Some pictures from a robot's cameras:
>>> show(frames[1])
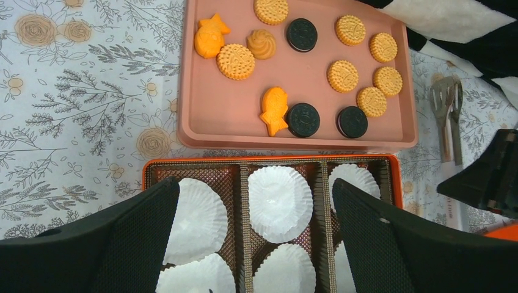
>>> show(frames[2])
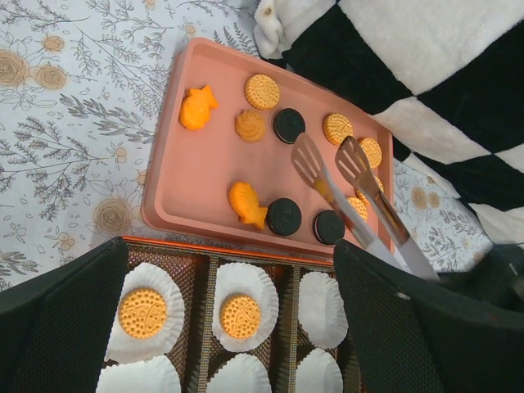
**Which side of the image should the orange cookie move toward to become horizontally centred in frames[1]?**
Left.

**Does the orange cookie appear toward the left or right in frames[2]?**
Left.

